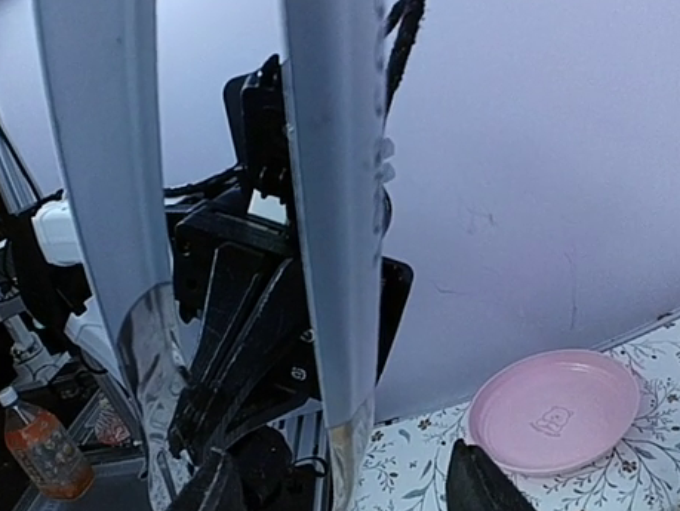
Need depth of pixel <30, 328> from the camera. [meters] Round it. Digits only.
1.18
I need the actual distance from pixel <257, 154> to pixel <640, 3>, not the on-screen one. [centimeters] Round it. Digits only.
60
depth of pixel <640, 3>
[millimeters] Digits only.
506
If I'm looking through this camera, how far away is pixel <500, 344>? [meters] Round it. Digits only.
0.68
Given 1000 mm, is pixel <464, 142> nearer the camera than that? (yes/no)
Yes.
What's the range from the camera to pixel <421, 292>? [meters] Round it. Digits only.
0.66
